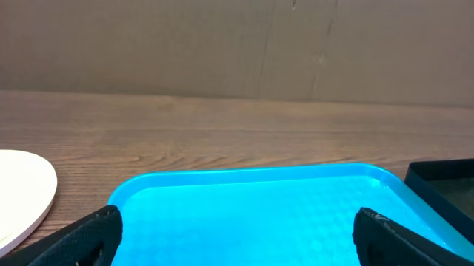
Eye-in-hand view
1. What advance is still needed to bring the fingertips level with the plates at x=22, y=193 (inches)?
about 6.0 in
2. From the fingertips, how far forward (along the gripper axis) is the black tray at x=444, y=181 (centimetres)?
about 24.5 cm
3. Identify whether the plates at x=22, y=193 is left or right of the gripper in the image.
left
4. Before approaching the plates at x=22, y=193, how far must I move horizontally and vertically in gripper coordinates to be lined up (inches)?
left by 10.1 in; down by 4.6 in
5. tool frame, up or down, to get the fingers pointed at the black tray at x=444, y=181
down
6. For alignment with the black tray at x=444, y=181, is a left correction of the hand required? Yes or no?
no
